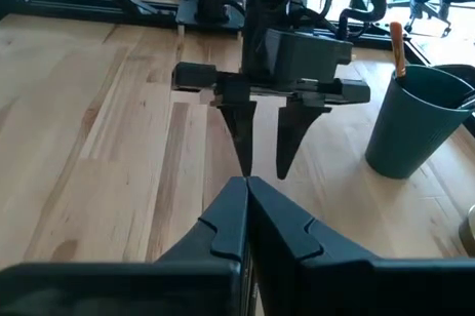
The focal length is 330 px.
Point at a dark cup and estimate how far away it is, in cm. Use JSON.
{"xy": [419, 122], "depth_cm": 31.3}
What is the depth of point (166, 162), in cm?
35.5
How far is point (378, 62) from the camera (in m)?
0.589
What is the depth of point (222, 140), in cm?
39.2
